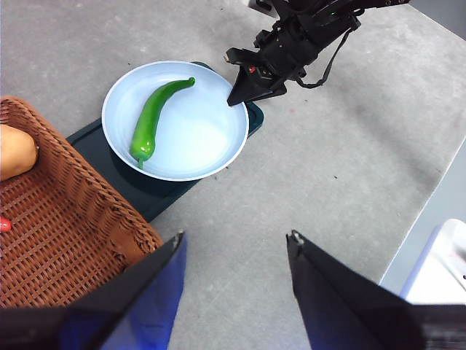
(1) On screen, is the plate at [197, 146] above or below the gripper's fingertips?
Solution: In the photo, the plate at [197, 146] is above the gripper's fingertips.
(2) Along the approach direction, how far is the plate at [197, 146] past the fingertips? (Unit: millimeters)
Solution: It's 350 millimeters.
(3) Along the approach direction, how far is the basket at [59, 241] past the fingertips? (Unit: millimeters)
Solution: It's 210 millimeters.
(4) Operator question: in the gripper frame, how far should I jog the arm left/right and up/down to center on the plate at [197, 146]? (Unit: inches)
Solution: In the gripper's own frame, pointing the fingers straight at the plate at [197, 146] calls for a shift of 2.3 inches left and 2.2 inches down.
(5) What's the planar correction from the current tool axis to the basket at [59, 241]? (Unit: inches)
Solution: It's 7.9 inches left and 5.1 inches down in the gripper's frame.
